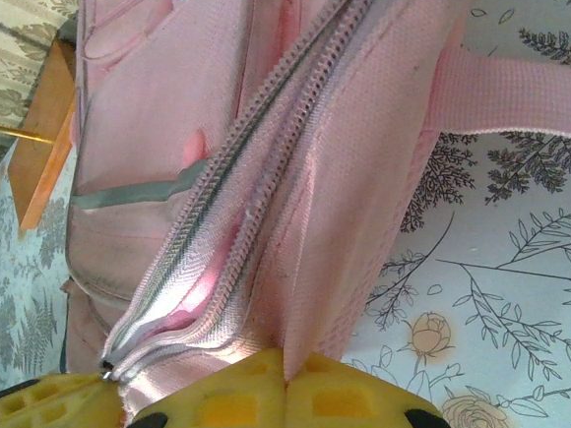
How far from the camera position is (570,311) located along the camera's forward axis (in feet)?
0.459

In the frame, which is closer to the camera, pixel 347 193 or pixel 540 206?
pixel 347 193

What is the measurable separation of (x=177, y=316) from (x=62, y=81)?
43.9 centimetres

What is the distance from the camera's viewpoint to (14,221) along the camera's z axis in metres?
0.563

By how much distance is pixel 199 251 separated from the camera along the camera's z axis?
0.330 feet

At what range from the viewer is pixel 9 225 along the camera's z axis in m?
0.576

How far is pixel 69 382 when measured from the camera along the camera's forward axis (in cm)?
17.7

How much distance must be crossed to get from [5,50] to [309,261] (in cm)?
56.8

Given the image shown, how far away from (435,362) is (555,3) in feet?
0.507

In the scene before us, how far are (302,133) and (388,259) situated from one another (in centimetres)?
11.1

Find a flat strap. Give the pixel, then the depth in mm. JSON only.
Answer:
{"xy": [524, 90], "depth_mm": 146}

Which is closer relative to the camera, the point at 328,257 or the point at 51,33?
the point at 328,257

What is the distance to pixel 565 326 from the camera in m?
0.140

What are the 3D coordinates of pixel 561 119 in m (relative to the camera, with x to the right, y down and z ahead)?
(0.102, -0.035, 0.142)

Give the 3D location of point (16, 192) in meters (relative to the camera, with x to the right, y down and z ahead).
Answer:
(-0.363, -0.029, 0.508)

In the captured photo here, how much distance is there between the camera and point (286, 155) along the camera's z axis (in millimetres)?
95

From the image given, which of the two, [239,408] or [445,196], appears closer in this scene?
[239,408]

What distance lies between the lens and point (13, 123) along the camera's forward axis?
0.601 m
